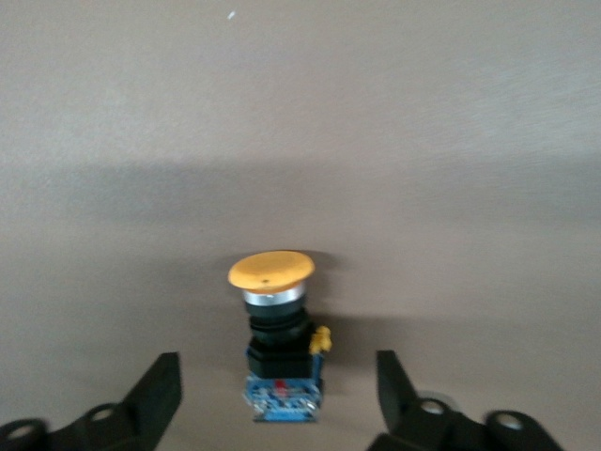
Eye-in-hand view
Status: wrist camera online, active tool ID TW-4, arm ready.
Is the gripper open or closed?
The gripper is open.
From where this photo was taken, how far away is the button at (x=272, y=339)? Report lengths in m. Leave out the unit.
0.167
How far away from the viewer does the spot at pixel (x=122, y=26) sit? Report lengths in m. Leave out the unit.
0.177
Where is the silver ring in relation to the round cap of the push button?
The silver ring is directly under the round cap.
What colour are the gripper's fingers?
The gripper's fingers are black.
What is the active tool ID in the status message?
The active tool ID is TW-4.
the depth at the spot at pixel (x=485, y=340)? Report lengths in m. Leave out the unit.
0.182
